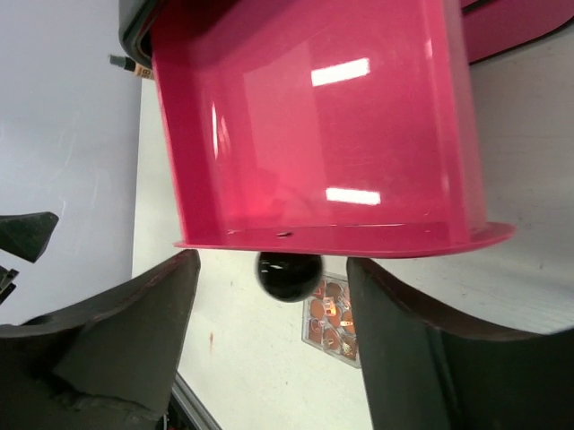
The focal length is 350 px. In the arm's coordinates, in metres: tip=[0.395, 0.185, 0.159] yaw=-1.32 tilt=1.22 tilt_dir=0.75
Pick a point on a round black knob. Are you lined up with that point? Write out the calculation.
Round black knob: at (287, 276)
Going straight down, the gripper lands at: (294, 259)
Offset right in the picture ≈ -0.004 m
Offset up in the picture ≈ -0.008 m
Picture right, in the arm's axes = (cos(yaw), sin(yaw)) = (cos(-1.32), sin(-1.32)) = (0.248, -0.969)
Picture up, in the arm's axes = (-sin(yaw), cos(yaw)) = (0.969, 0.248)
Move = offset right × picture right + offset up × picture up = -0.004 × (0.248, -0.969) + (-0.008) × (0.969, 0.248) = (-0.009, 0.002) m
New position = tip + move = (0.395, 0.185) + (-0.009, 0.002) = (0.386, 0.187) m
Length of the move = √((-0.009)² + 0.002²) = 0.009 m
Lined up (within 0.02 m)? 0.009 < 0.02, so yes
